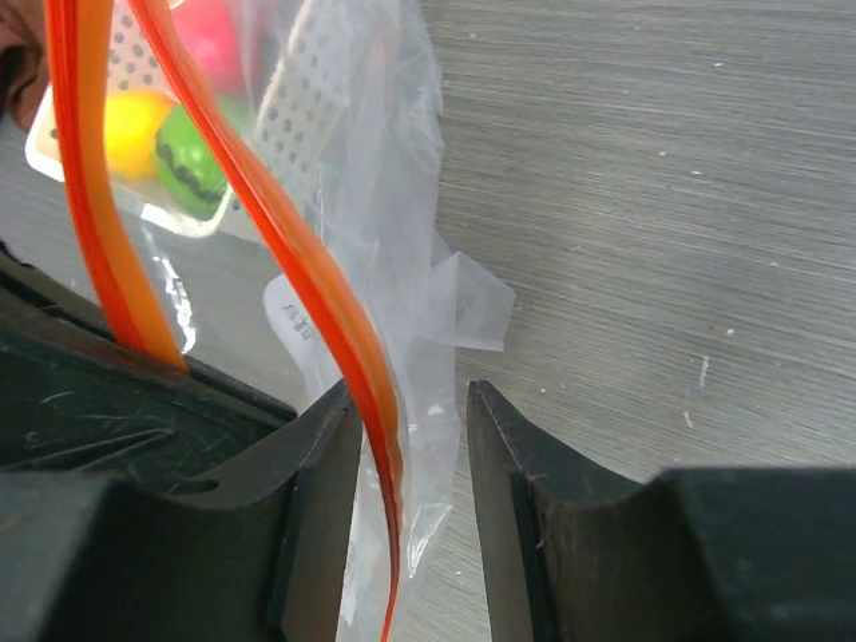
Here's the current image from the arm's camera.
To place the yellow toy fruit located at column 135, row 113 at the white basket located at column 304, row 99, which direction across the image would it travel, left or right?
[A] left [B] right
B
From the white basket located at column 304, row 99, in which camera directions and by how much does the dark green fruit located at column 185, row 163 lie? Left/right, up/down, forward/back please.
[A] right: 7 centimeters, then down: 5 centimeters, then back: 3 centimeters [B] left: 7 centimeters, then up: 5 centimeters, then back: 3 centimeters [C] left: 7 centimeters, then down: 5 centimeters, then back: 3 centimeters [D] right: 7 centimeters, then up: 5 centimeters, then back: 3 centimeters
C
